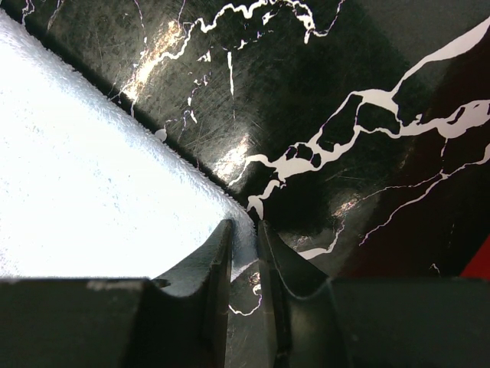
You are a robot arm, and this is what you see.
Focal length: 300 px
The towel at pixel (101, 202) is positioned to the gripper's left.
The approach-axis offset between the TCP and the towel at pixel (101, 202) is 11 mm.
